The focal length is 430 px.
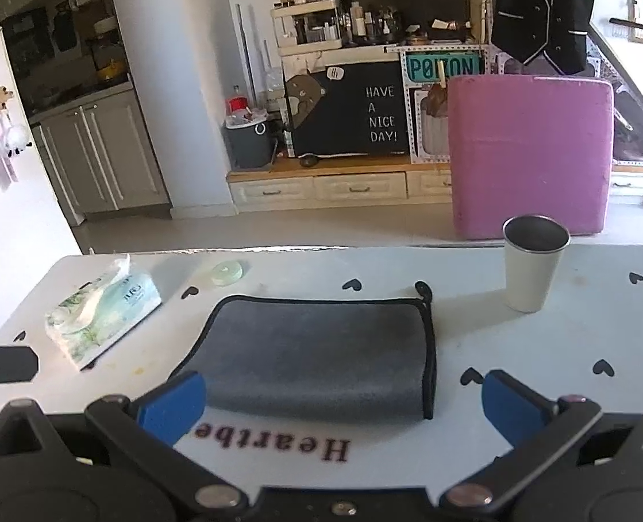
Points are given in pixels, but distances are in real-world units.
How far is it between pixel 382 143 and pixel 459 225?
57.7 centimetres

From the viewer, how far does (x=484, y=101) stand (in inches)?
61.99

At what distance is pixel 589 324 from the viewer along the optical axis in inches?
17.80

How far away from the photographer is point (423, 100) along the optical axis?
184.7 centimetres

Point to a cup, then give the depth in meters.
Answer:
(534, 266), 0.444 meters

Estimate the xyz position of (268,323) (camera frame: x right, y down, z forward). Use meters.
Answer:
(-0.069, 0.080, 0.544)

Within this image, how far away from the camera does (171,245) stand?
229.8 cm

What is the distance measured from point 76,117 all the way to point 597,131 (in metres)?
2.87

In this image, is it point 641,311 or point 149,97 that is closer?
point 641,311

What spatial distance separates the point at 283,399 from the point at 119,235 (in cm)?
247.6

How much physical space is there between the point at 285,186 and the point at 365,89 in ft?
2.20

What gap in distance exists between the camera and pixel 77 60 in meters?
2.48

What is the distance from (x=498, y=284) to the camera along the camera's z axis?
546 millimetres

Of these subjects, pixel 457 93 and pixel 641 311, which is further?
pixel 457 93

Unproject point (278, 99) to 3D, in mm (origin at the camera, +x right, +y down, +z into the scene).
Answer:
(-258, -940, 2357)

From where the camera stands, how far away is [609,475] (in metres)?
0.05

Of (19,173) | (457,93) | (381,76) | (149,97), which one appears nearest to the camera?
(19,173)

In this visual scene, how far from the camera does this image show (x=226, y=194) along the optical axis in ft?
7.84
